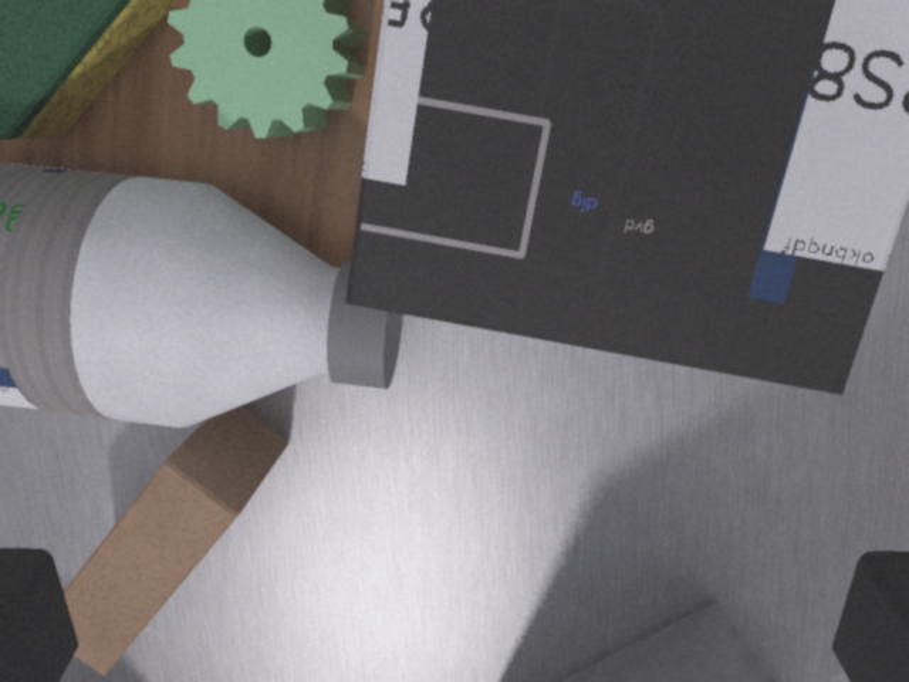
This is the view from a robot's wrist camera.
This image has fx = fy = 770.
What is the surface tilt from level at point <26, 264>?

25°.

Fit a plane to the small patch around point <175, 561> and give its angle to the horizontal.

0°.

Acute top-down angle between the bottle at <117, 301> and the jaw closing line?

5°.

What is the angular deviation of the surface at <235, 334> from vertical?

62°.

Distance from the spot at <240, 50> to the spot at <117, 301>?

0.065 m.

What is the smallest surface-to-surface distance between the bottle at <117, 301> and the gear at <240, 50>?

0.014 m.

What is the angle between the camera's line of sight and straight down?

17°.

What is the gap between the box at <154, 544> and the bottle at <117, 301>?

0.006 m.

